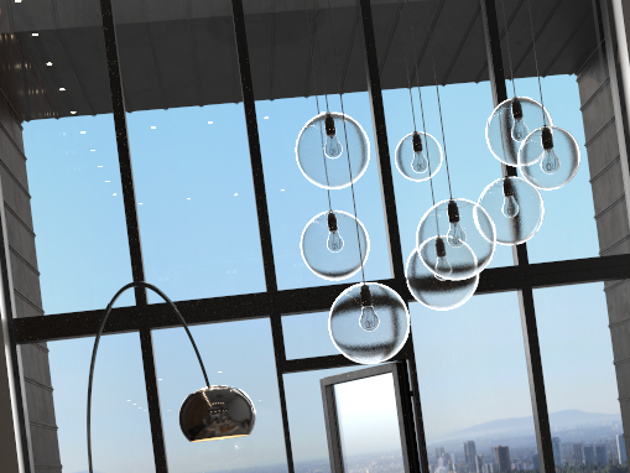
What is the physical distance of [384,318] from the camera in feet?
10.1

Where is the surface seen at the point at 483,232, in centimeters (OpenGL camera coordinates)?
(49, 1, -317)

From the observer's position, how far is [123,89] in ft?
24.9

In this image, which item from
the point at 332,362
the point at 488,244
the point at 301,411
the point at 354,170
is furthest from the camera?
the point at 301,411

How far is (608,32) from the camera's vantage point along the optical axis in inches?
308

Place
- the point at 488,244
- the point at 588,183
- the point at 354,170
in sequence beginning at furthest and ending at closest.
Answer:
the point at 588,183 → the point at 354,170 → the point at 488,244

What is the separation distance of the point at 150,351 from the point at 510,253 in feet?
8.30

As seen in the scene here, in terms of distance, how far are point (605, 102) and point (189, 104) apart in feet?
9.43

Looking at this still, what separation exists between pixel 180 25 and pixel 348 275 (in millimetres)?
4318

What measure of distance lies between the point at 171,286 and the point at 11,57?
1.83 m

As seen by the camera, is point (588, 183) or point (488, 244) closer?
point (488, 244)

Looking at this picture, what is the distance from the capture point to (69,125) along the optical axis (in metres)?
7.51

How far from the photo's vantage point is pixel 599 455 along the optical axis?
722cm

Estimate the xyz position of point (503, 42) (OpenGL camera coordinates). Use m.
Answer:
(1.31, 1.32, -7.81)

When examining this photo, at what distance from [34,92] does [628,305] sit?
425 cm

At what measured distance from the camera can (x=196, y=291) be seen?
24.0ft

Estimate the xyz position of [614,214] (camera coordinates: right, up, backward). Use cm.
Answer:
(209, 15, -760)

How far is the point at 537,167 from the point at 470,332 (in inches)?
165

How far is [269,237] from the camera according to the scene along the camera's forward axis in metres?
7.31

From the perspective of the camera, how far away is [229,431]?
4.35m

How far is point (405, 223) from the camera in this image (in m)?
7.50

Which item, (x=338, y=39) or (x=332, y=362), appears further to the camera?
(x=338, y=39)

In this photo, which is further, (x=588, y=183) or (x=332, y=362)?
(x=588, y=183)
